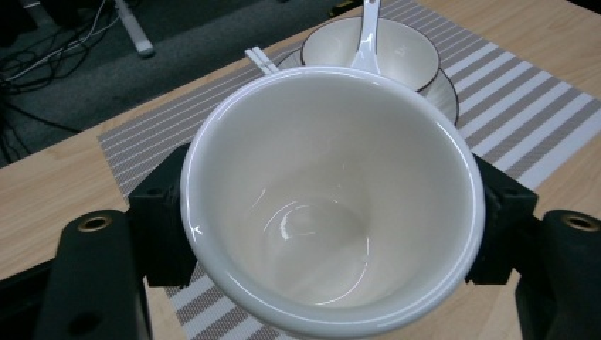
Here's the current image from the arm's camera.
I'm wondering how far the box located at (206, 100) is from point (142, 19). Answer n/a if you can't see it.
n/a

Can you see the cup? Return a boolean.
True

